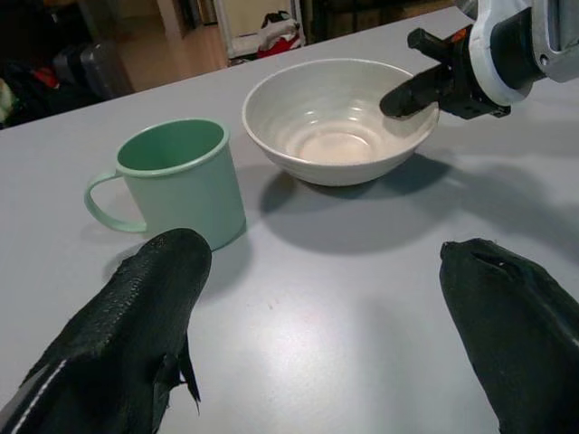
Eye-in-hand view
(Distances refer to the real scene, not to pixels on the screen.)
Input: what is distance between the point at (x=309, y=231) and the point at (x=167, y=183)
A rough figure will do. Tell me briefly.
Output: roughly 0.12 metres
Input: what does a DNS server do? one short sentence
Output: It translates domain names into IP addresses.
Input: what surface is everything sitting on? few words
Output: A smooth, pale tabletop
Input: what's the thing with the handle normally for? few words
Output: Drinking from
Input: Can you measure the mug at pixel (x=178, y=179) to the point at (x=507, y=138)? A rough figure will do. Tell me briefly.
Output: ~0.32 metres
Input: Is the mug at pixel (x=178, y=179) more distant from the camera than 0.1 metres? Answer yes or no.
Output: yes
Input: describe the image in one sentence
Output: A wrist or gripper camera view of a green mug and a white bowl on a pale table, with another gripper's dark fingers at the bowl's rim.
